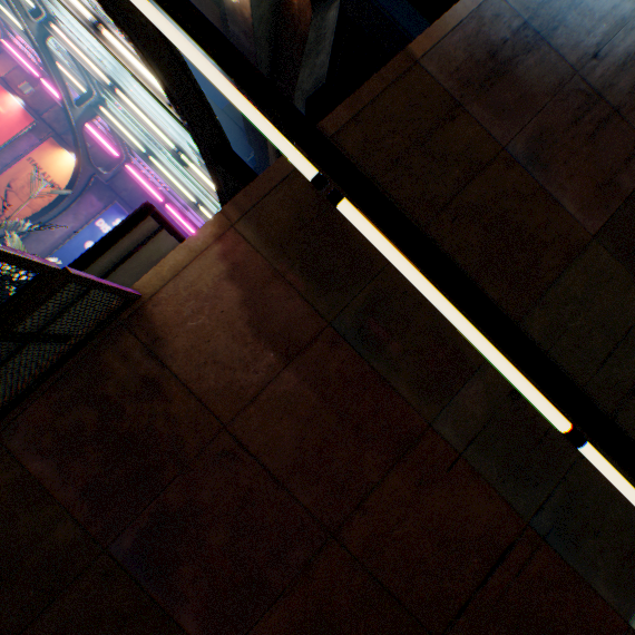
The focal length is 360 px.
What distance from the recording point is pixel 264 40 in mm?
13127

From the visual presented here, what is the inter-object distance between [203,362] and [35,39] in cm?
1106

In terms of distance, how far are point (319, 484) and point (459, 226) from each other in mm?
3210

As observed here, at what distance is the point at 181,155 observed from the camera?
8.92 m

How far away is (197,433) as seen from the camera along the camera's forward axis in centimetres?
367

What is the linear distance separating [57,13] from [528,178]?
5369 centimetres

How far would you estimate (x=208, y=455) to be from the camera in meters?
3.67

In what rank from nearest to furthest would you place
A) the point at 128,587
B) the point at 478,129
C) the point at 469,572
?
the point at 128,587 < the point at 469,572 < the point at 478,129

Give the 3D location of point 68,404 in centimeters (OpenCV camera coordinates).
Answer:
(-242, 84, 361)

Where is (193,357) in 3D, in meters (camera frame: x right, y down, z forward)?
(-1.27, 0.40, 3.72)

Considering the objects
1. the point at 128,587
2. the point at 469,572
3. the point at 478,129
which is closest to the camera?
the point at 128,587

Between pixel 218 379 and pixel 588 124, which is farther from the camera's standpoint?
pixel 588 124

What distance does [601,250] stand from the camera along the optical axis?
4138 mm

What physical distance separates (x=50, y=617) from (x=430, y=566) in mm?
3604

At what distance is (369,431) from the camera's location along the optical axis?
3792mm

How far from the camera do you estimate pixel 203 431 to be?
3.68m

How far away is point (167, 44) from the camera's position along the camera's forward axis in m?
3.40

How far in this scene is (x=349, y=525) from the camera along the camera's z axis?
3711 millimetres

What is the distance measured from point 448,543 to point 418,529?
1.15ft

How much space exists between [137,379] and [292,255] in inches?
79.0

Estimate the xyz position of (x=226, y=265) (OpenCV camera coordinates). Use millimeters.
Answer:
(-961, -560, 3813)

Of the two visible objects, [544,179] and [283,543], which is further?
[544,179]

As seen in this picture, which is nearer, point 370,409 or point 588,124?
point 370,409
